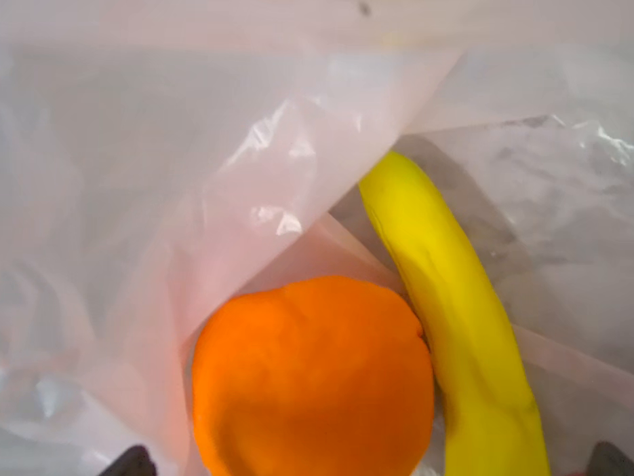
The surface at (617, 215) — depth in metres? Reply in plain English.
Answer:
Close to 0.147 m.
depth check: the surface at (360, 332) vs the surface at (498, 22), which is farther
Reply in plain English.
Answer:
The more distant is the surface at (498, 22).
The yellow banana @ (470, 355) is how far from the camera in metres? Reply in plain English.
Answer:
0.134 m.
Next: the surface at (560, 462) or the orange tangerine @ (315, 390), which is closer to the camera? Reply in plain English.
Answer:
The closer one is the orange tangerine @ (315, 390).
